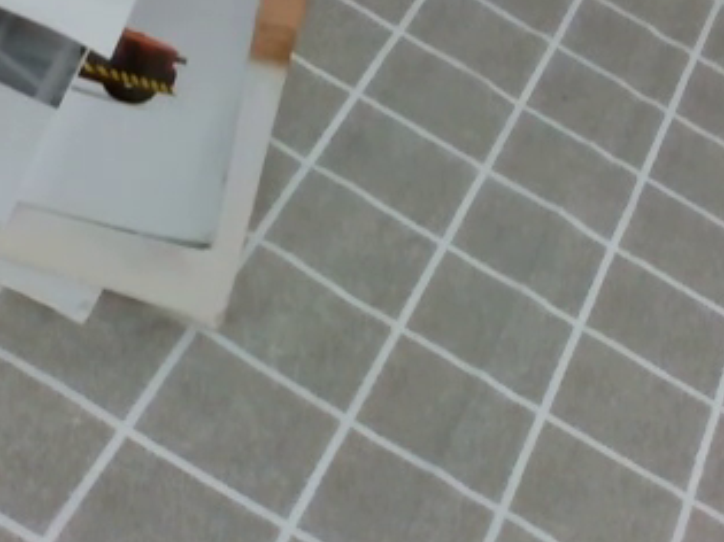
Q: Can you tell if point (453, 529) is closer to the camera than point (640, 63)? Format: JSON
A: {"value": true}
Q: how far is point (401, 538) from point (640, 63) in real life
Answer in centimetres. Format: JSON
A: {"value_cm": 22.3}
Q: what is distance of point (240, 86) to the camera
Answer in centimetres. Format: JSON
A: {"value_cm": 41.2}
Q: distance camera point (93, 145)
Answer in centimetres. Format: JSON
A: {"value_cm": 37.7}
Q: Taking depth into account, what's the distance between point (614, 203) and point (93, 145)? Answer in centimetres. Format: JSON
A: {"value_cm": 17.2}
Q: Can you tell how far point (614, 203) is from the camera? Answer in centimetres. Format: JSON
A: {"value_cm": 45.4}
Q: Depth reading at point (401, 538)? Answer in centimetres. Format: JSON
A: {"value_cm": 35.2}
Q: Q: distance between point (10, 414) and point (453, 529)? Answer in centimetres. Format: JSON
A: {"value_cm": 11.7}
